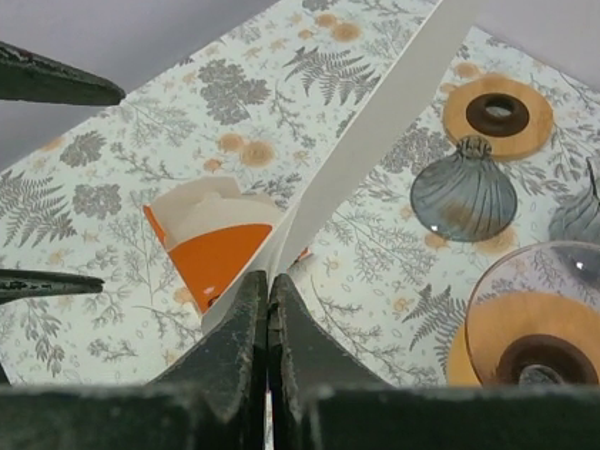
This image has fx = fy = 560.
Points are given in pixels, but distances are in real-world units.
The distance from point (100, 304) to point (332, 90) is 38.3 cm.
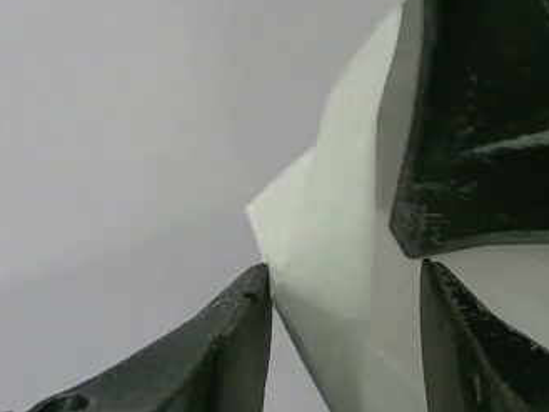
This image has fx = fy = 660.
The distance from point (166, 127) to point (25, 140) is 12.0 cm.
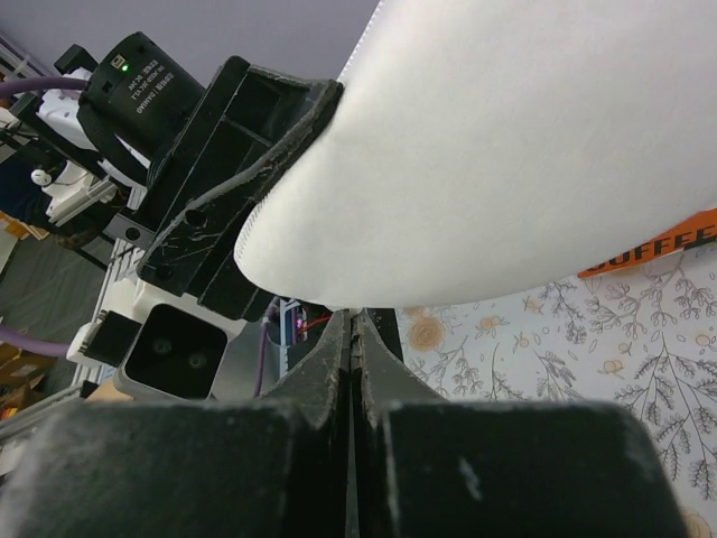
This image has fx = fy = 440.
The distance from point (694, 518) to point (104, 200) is 137.0 cm.
